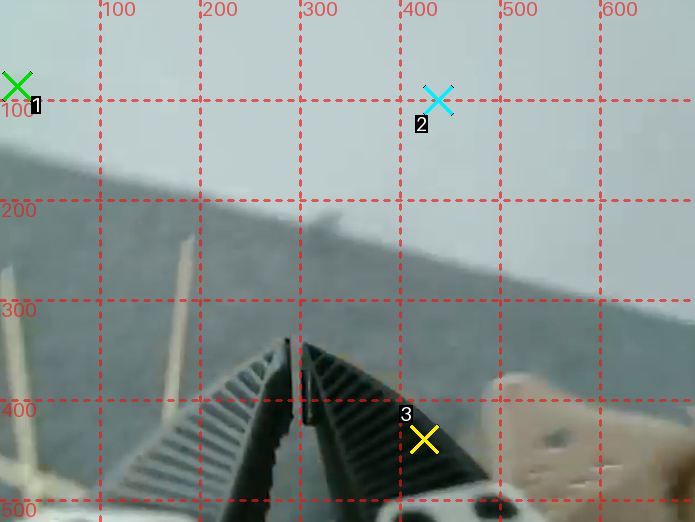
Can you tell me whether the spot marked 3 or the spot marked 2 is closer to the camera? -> the spot marked 3
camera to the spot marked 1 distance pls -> about 42 centimeters
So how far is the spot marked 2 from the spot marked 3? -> about 39 centimeters
